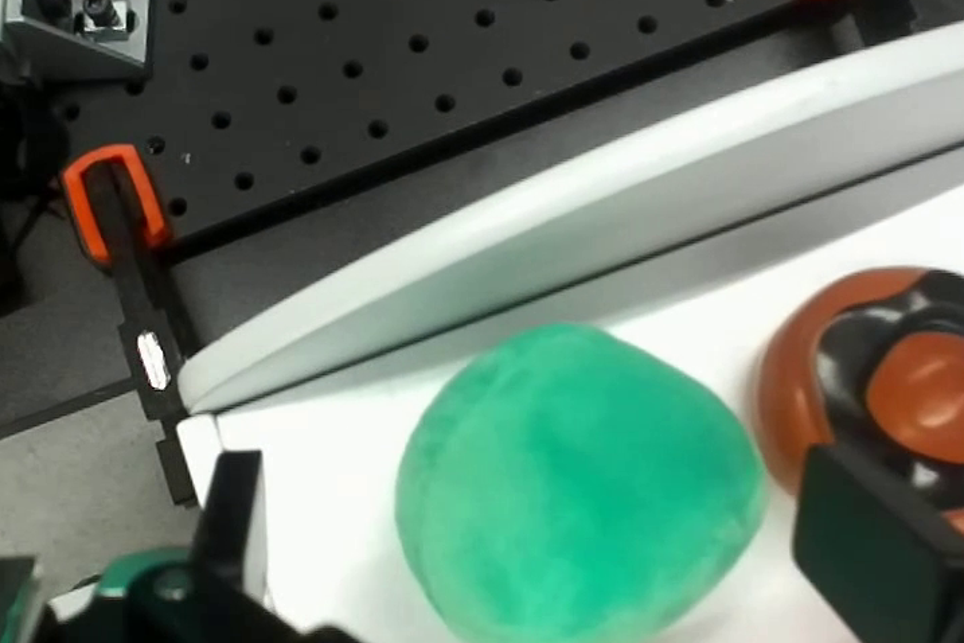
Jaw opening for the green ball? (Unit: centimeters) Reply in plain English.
Somewhere near 6.3 cm.
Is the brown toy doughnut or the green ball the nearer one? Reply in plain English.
The green ball sits closer.
